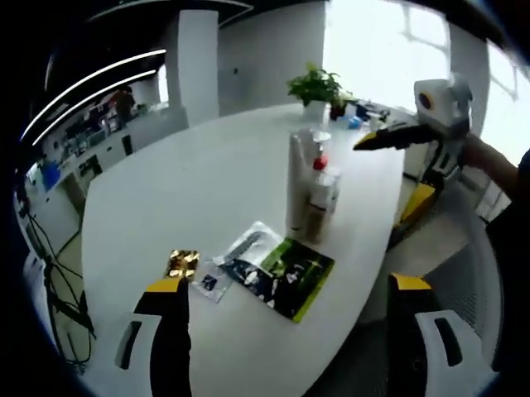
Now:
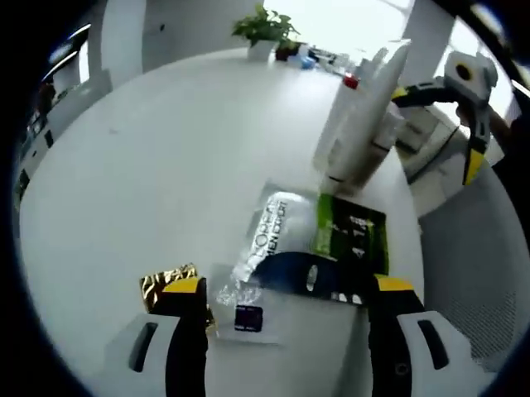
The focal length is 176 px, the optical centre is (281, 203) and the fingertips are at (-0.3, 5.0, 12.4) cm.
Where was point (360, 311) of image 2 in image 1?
[271, 310]
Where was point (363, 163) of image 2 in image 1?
[308, 218]
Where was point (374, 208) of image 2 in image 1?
[326, 254]
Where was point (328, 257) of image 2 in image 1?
[266, 272]
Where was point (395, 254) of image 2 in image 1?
[327, 291]
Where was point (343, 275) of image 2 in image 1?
[270, 285]
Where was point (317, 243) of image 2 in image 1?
[264, 262]
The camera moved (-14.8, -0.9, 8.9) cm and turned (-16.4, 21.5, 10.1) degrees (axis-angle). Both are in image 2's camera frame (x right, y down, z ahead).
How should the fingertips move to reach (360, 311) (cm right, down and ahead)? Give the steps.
Same point in image 1: (271, 310)
Lens distortion: too large to triangulate
Estimated depth ≈ 13.1 cm
Right of the camera ≈ 7.5 cm
Down from the camera ≈ 10.2 cm
From the fingertips = (right, down, depth) − fingertips = (7.5, 10.2, 13.1) − (-0.3, 5.0, 12.4) = (7.8, 5.2, 0.7) cm
Is that point where the fingertips would close? no
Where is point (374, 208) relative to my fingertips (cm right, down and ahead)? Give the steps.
Same point in image 1: (326, 254)
Lens distortion: small
Corrected for the turn = (326, 254) rotated by (16.4, -21.5, -10.1) degrees = (262, 199)
Disparity in x = 262 − 374 = -112 px
Pixels from centre = 262 − 281 = -19 px
Depth = (focal length × move right − pixels from centre × move ahead) / disparity = (176 × (-14.8) − (-19) × 8.9) / (-112) = (-2604.8 − (-169.1)) / (-112) = -2435.7 / (-112) = 21.7 cm
Right of the camera ≈ 12.8 cm
Down from the camera ≈ 0.7 cm
From the fingertips = (right, down, depth) − fingertips = (12.8, 0.7, 21.7) − (-0.3, 5.0, 12.4) = (13.1, -4.3, 9.3) cm
Is that point where the fingertips would close? no
